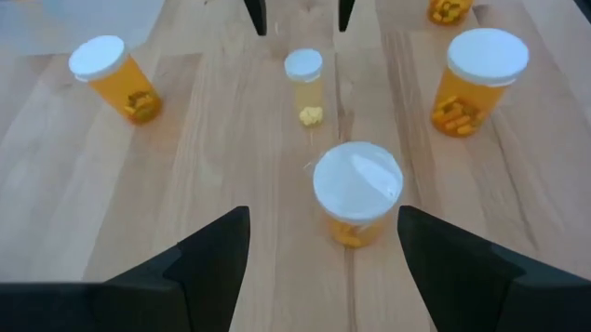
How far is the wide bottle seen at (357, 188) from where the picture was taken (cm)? Depth: 14.9 cm.
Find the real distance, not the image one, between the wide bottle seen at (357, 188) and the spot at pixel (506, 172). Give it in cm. Roughly 13.4 cm in a straight line.
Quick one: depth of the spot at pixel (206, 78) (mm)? 300 mm, roughly.
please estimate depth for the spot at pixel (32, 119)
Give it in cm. 30.5 cm, roughly.
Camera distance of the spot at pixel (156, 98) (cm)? About 28.3 cm.
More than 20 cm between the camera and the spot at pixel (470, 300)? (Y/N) N
